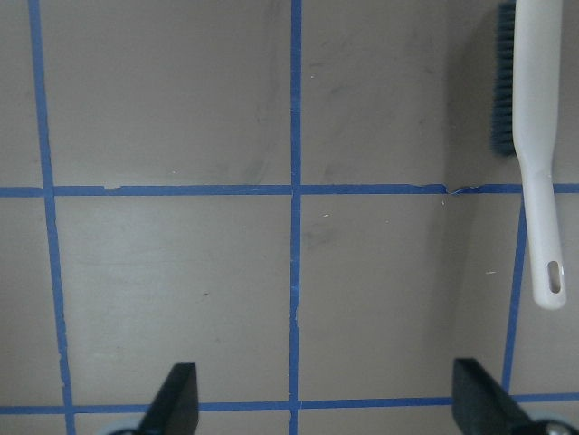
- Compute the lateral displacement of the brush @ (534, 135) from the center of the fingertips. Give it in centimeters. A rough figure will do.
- Right: 20 cm.
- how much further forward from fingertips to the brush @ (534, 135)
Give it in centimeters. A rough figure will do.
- 22 cm.
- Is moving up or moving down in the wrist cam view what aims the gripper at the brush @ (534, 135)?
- Up.
